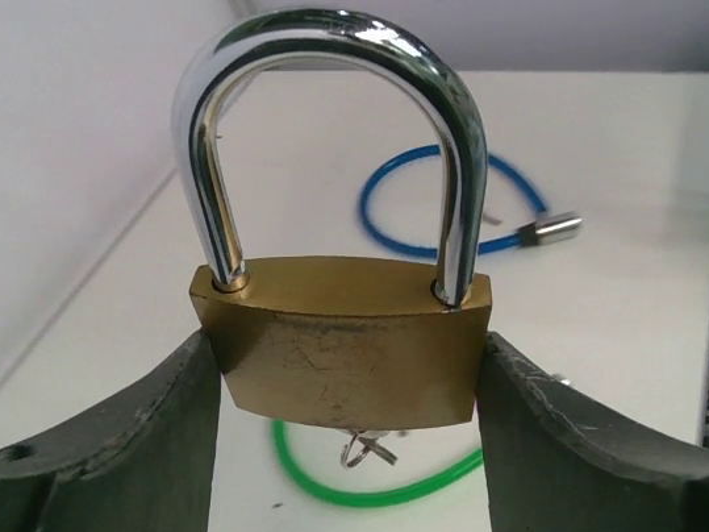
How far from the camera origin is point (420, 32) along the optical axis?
863 millimetres

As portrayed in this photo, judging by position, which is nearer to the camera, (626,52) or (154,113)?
(626,52)

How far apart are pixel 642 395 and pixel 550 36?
0.541 meters

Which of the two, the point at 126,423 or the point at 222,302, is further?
the point at 222,302

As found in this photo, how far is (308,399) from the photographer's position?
13.7 cm

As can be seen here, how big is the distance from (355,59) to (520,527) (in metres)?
0.087

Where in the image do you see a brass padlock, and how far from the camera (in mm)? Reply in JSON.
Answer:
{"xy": [349, 354], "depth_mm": 125}

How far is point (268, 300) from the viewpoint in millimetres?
122

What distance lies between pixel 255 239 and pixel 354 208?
13.0cm

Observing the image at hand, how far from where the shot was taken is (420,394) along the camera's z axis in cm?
13.2

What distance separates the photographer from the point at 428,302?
119 mm

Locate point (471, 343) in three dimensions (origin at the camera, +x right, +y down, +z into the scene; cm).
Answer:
(2.6, 1.7, 12.5)

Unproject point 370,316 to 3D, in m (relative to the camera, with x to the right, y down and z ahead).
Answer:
(0.003, 0.011, 0.118)

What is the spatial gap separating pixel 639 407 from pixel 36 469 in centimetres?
47.6

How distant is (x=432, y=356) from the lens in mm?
125

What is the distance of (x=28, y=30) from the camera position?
666 mm

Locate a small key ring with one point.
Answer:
(374,448)

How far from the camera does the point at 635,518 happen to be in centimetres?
6.1

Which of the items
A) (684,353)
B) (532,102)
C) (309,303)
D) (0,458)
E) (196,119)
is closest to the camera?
(0,458)

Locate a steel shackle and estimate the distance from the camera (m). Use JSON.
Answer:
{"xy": [332, 115], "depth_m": 0.841}
